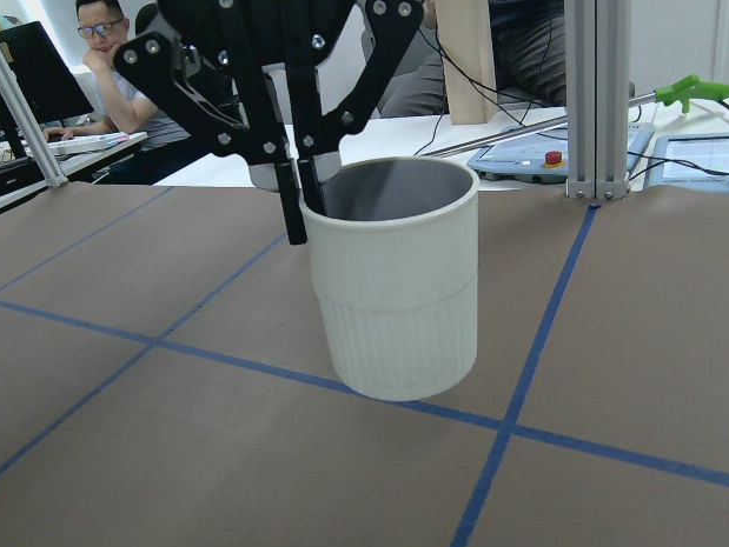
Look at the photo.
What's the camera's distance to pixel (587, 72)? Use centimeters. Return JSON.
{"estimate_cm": 58.5}
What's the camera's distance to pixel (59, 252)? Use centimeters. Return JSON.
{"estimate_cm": 91.7}
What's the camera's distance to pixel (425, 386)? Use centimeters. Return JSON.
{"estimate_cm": 26.8}
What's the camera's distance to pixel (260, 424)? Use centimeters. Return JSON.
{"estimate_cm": 46.2}
